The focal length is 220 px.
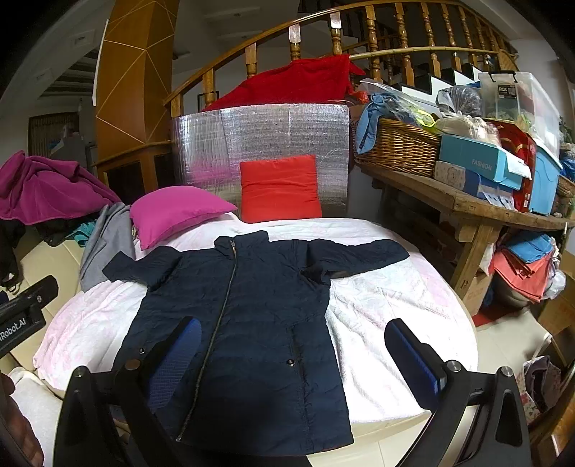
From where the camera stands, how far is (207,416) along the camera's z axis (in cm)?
24.3

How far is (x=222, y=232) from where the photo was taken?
0.812 metres

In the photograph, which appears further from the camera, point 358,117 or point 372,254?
point 358,117

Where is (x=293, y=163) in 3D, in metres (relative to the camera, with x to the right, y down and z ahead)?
(0.017, -0.457, 1.072)

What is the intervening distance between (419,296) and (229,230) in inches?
27.33

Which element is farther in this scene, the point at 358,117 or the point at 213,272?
the point at 358,117

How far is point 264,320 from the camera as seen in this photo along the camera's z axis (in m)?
0.425

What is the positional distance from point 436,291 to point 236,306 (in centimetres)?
51.8

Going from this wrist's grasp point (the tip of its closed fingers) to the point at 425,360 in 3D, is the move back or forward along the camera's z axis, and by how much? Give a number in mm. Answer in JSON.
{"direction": "back", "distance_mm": 60}

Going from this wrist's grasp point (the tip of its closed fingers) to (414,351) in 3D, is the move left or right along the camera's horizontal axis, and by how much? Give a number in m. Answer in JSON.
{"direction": "right", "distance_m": 0.052}

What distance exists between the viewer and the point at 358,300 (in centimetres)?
48.6

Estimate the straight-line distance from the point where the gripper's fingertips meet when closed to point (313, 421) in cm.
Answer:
23.9

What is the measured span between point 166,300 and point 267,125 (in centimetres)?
95.4

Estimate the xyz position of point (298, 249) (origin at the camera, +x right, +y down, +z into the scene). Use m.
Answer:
(0.024, -0.009, 0.650)

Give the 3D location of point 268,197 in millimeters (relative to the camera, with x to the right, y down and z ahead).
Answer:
(-101, -258, 1017)

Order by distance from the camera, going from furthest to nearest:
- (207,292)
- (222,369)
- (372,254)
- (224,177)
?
(224,177), (372,254), (207,292), (222,369)

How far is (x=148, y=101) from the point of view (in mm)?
754

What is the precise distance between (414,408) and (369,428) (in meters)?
0.082

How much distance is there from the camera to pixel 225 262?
0.637 metres

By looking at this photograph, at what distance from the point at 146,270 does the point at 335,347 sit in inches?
20.29

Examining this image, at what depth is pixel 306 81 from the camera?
0.902m

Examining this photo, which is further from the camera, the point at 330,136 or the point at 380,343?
the point at 330,136

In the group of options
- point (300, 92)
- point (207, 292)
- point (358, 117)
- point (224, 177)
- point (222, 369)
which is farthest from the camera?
point (224, 177)

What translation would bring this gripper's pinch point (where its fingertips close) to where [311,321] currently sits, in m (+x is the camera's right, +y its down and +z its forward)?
(0.041, 0.099, 0.288)

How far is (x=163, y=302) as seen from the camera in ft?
1.554

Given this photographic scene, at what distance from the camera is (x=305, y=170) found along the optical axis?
1066 millimetres

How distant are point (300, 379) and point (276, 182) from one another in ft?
3.011
